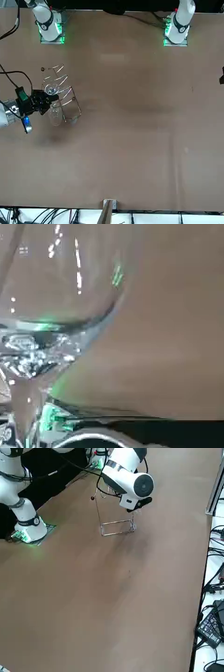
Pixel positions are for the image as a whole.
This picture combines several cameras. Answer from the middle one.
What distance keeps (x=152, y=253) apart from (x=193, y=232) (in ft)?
0.173

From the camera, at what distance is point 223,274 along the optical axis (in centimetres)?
45.4

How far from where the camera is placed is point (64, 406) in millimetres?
1112

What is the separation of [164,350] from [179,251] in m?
0.254

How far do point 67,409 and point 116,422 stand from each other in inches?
5.73

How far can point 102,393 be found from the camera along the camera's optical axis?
93.9 cm

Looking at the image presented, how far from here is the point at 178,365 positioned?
2.300 feet

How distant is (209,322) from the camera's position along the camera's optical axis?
1.807 ft

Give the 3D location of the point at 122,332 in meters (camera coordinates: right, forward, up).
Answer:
(0.015, 0.629, 0.005)

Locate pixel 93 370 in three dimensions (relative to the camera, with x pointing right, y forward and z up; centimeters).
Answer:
(-3.8, 81.4, -7.1)

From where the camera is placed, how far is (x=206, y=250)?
42.2 cm

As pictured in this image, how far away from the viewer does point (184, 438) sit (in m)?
1.107

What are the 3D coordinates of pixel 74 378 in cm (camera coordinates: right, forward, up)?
(-8.5, 88.3, -9.6)

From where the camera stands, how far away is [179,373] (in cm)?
73.4

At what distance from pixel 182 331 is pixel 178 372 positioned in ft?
0.525

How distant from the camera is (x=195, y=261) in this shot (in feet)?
1.450
